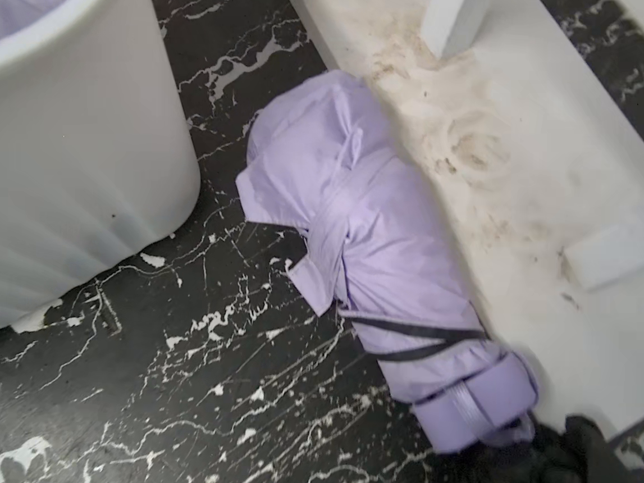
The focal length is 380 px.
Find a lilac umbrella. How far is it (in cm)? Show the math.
Location: (325, 180)
Edge pixels: (275, 99), (482, 441)
Size in pixels = sqrt((482 - 275)**2 + (441 - 99)**2) = 400 px
True size ~ 18.2 cm
Distance from the camera = focal length * true size / size in pixels = 380 * 18.2 / 400 = 17.3 cm
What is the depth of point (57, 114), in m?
0.107
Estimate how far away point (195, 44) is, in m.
0.256
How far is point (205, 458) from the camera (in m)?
0.196
